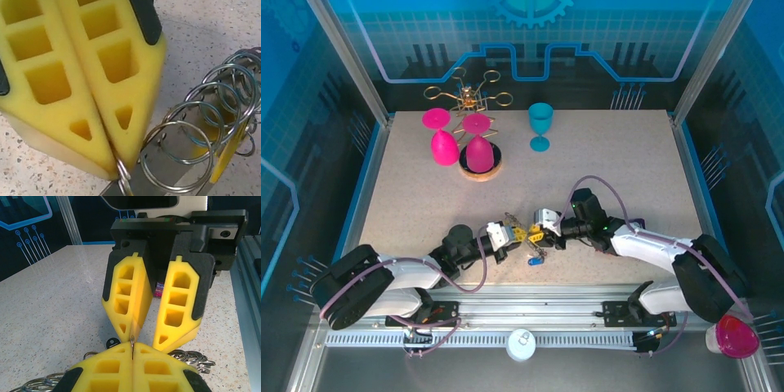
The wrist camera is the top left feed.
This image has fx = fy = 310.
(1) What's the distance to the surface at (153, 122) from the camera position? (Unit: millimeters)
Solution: 262mm
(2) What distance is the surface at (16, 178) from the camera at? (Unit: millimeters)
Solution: 219mm
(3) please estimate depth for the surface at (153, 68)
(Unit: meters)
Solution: 0.089m
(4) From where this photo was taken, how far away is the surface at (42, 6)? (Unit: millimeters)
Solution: 86mm
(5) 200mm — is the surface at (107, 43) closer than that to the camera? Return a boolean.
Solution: True
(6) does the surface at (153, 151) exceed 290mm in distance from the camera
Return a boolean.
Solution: False
